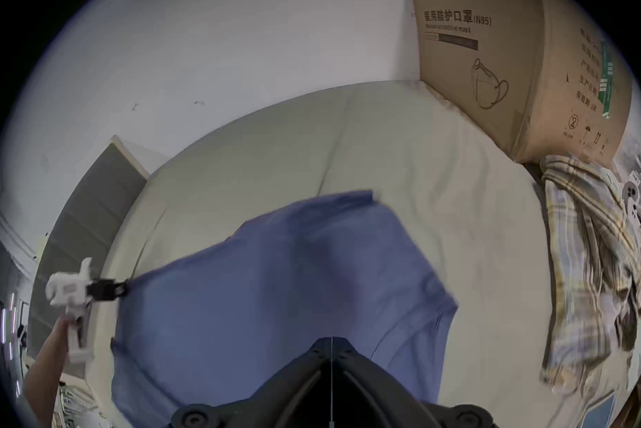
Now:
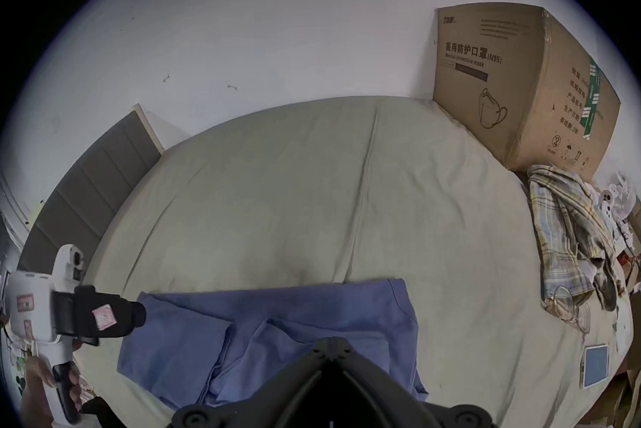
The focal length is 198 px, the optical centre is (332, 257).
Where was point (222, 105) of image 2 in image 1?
[194, 122]
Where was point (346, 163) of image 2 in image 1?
[298, 187]
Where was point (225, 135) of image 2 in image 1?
[196, 156]
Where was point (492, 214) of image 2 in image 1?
[490, 243]
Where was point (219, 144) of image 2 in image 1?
[189, 168]
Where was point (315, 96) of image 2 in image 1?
[287, 95]
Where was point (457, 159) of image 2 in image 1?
[446, 157]
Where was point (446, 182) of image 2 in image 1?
[426, 200]
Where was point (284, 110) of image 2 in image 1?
[254, 117]
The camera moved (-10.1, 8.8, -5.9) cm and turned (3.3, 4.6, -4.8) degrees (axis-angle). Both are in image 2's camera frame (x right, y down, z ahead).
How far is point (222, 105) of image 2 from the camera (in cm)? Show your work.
In image 1: (194, 122)
Lens distortion: too large to triangulate
Depth by eye ≈ 67.6 cm
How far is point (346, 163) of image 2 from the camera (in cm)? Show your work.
In image 1: (298, 187)
Lens distortion: too large to triangulate
Depth by eye ≈ 37.2 cm
